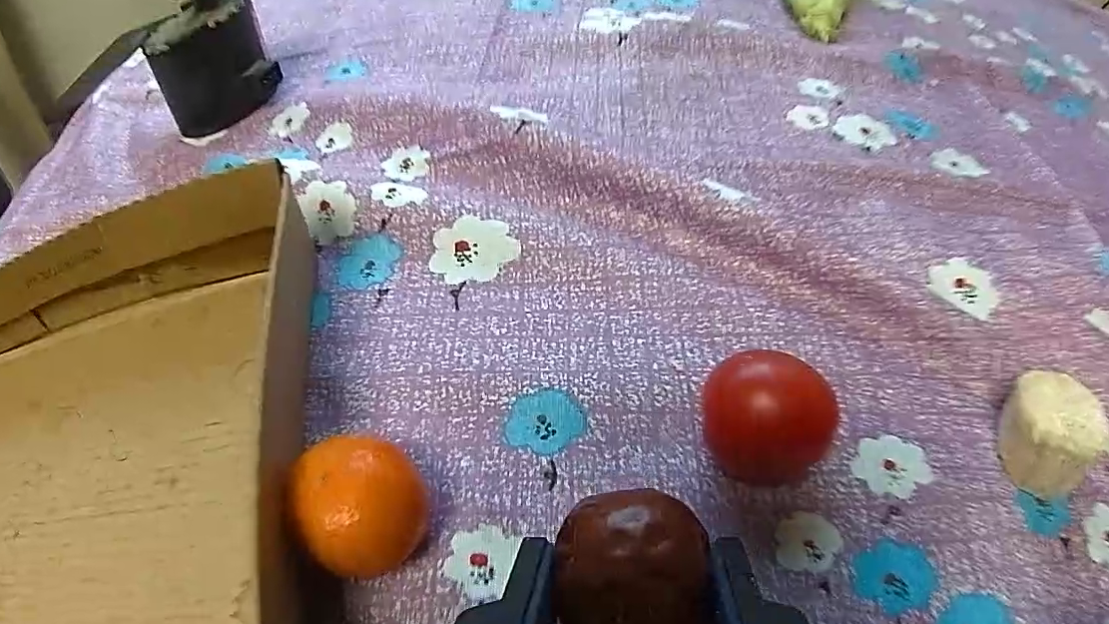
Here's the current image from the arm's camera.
The horizontal direction the dark red oblong jujube must move in the image to reach the round orange mandarin is left.
Carrying the round red tomato at [768, 417] to the round orange mandarin means a horizontal move to the left in the frame.
In this shot, the vertical image direction of the dark red oblong jujube with respect to the round red tomato at [768, 417] is down.
